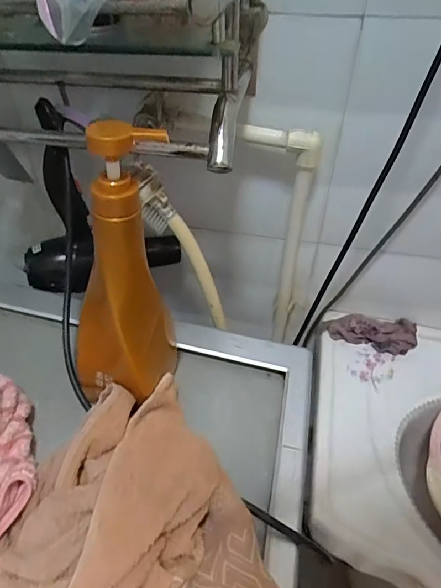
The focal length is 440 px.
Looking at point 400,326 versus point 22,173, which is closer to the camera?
point 22,173

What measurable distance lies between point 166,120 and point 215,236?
0.23m

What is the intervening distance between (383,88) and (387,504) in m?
0.58

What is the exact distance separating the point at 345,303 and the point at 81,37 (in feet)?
1.94

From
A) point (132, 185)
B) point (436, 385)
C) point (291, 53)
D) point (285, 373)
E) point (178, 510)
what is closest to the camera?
point (132, 185)

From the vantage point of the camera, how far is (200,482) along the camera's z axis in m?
0.36

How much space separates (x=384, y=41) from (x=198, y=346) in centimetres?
43.3

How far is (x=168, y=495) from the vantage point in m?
0.34

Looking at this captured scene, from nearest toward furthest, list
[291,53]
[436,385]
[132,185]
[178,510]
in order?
[132,185]
[178,510]
[291,53]
[436,385]

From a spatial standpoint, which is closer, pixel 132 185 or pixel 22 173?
pixel 132 185

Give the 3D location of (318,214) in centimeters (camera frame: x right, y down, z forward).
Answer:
(14.2, -11.8, 64.4)

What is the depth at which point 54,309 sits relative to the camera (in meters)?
0.54

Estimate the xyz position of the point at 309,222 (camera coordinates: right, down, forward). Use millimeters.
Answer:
(134, -109, 664)

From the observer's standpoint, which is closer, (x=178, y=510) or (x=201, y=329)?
(x=178, y=510)

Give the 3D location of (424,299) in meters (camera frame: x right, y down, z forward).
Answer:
(0.329, 0.008, 0.731)

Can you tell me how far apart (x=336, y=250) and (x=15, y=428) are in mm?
511

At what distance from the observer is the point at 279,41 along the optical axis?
21.12 inches

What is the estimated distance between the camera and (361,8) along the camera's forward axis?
448 mm

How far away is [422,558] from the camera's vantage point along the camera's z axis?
508 mm

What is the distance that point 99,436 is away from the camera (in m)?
0.38

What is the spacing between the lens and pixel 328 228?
0.67m

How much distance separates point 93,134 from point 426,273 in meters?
0.58

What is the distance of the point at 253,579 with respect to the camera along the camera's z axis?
334 mm
